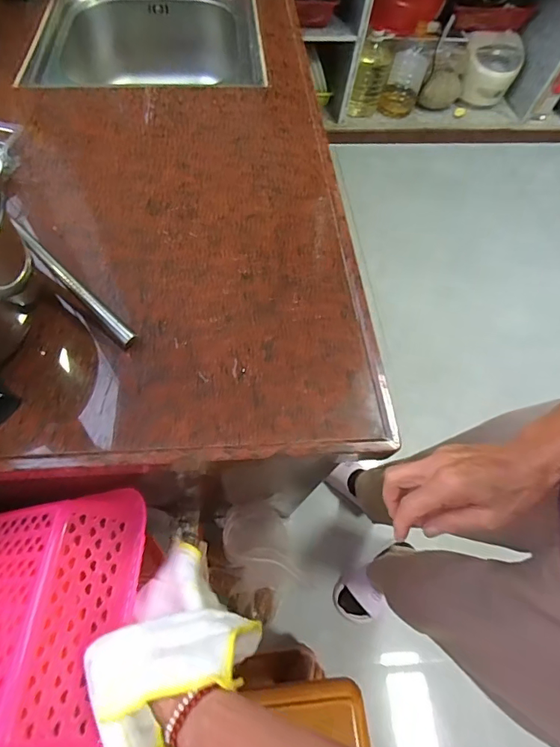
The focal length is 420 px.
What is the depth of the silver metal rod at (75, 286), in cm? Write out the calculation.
Opposite edges: (14, 227), (133, 343)
Real span ≈ 17.4 cm
Apparent span = √((133 - 14)² + (343 - 227)²) = 166 px
Distance = focal length · real span / apparent span = 420 · 17.4 / 166 = 44.0 cm
